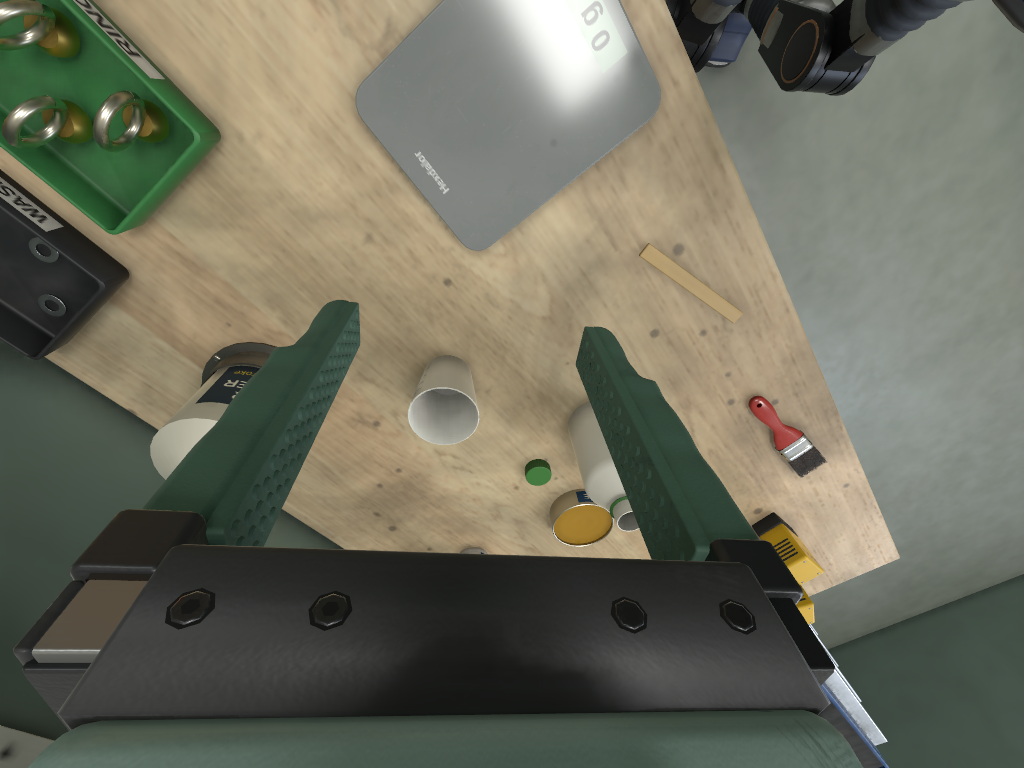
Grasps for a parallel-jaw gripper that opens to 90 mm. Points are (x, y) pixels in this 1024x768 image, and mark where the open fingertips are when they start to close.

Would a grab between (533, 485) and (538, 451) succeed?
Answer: Yes

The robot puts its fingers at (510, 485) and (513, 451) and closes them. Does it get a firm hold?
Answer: No

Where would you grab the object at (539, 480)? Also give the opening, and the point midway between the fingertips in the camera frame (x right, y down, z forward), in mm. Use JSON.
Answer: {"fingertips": [[517, 472], [556, 465]], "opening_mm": 55, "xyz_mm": [35, 118, 623]}

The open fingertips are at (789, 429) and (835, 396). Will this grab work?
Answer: No

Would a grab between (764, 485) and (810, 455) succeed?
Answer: No

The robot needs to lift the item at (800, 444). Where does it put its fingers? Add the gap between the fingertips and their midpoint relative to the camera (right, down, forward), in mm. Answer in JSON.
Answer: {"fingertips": [[762, 453], [809, 421]], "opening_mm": 72, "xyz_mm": [381, 75, 625]}

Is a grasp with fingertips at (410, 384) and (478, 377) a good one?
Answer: Yes

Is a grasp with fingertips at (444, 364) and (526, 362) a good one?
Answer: No

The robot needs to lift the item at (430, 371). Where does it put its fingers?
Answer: [[407, 377], [485, 382]]

